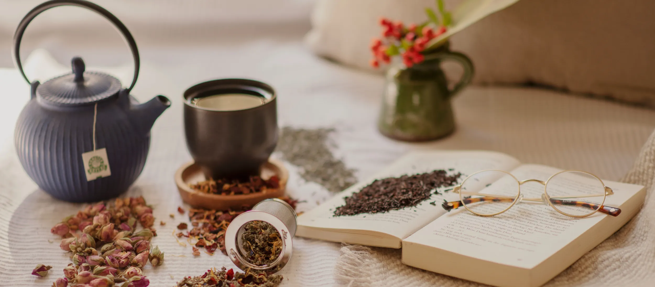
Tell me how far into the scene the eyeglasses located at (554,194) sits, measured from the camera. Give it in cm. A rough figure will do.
55 cm
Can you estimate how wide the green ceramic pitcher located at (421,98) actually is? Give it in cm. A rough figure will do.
9 cm
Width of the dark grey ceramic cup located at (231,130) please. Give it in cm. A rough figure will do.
8 cm
